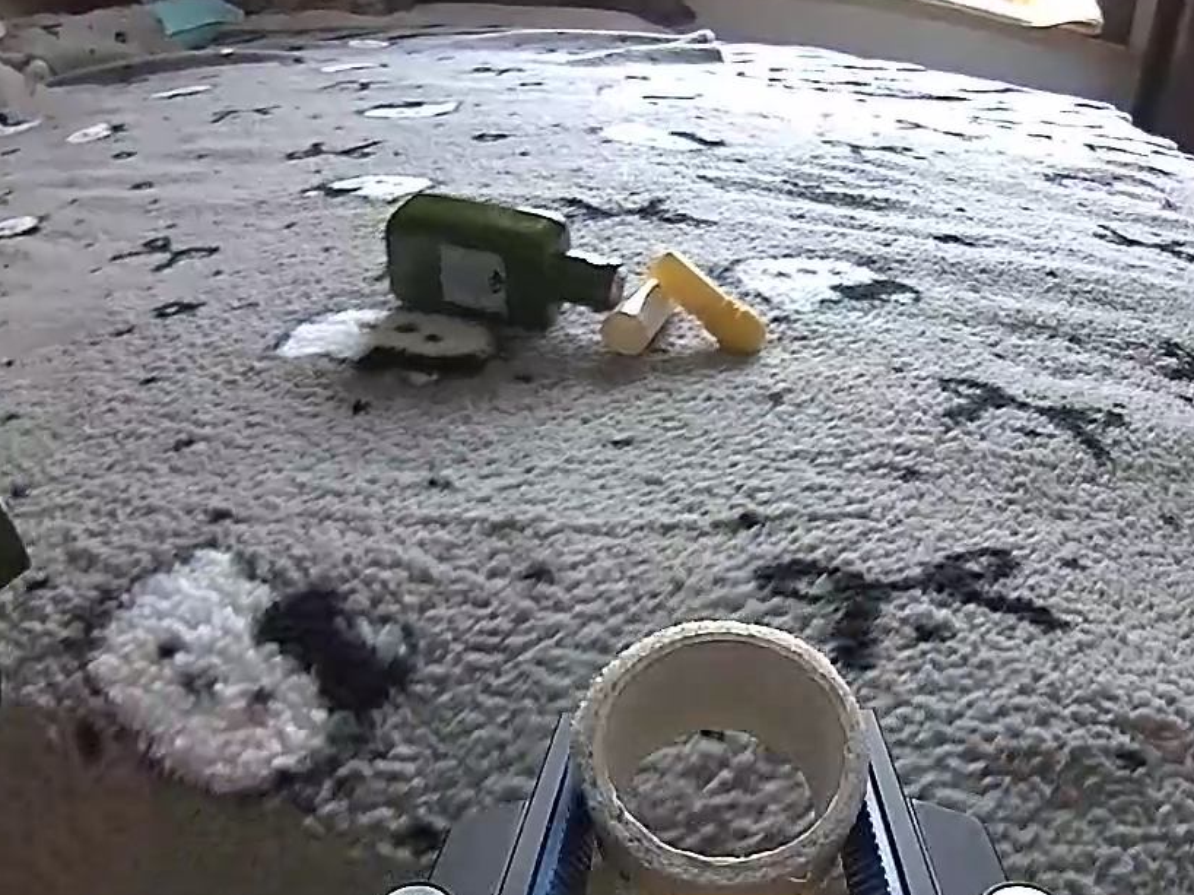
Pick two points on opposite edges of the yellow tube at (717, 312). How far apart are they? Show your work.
Physical size ≈ 5.8 cm
Opposite edges: (653, 264), (761, 346)
Apparent size = √((761 − 653)² + (346 − 264)²) = 136 px
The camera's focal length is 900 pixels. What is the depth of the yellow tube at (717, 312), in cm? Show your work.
Depth = focal length × physical size / apparent size = 900 × 5.8 / 136 = 38.4 cm
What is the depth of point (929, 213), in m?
0.574
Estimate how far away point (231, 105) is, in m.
0.777
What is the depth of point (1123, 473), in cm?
31.9
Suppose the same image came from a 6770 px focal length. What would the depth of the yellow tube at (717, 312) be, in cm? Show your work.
Depth = focal length × physical size / apparent size = 6770 × 5.8 / 136 = 288.7 cm
